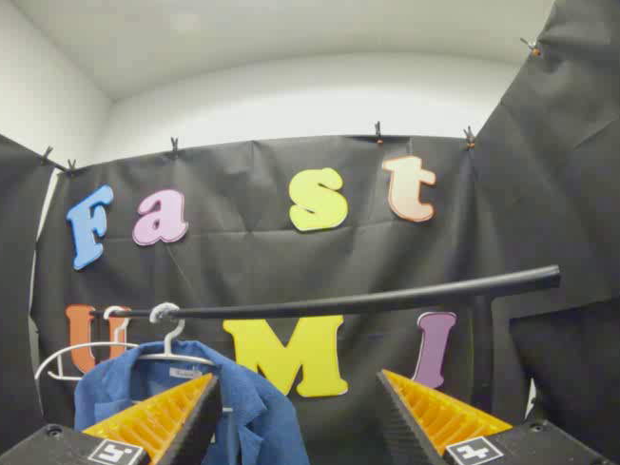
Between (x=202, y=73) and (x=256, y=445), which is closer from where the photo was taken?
(x=256, y=445)

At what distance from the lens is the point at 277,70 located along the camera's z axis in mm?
2228

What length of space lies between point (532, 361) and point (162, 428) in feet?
3.375

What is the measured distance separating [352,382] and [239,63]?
280.2cm

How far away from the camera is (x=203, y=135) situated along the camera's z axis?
188.9 centimetres

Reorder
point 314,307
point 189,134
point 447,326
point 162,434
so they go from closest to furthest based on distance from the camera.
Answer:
point 162,434 < point 314,307 < point 447,326 < point 189,134

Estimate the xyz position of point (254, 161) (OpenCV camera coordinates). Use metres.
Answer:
(-0.204, -0.305, 1.099)

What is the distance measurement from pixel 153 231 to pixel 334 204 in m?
0.627

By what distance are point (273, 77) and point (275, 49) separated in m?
0.399

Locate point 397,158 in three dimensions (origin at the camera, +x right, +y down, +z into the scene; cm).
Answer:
(34.9, -34.1, 115.9)

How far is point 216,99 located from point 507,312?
2.341 metres

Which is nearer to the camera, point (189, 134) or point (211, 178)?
point (211, 178)

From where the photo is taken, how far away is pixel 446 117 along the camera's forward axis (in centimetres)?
183.0

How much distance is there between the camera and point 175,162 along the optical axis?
1.084m

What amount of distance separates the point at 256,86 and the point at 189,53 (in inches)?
29.21

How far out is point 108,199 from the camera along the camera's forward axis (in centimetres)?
98.9

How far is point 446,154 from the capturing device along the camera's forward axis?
1.184m

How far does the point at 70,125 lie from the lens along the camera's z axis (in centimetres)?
178.0

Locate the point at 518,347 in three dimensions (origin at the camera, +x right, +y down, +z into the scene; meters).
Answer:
(0.690, 0.401, 0.755)

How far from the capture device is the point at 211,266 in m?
0.908

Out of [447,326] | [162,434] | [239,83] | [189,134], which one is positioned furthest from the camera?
[239,83]

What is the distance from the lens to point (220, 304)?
853 millimetres

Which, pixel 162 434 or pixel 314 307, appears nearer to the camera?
pixel 162 434
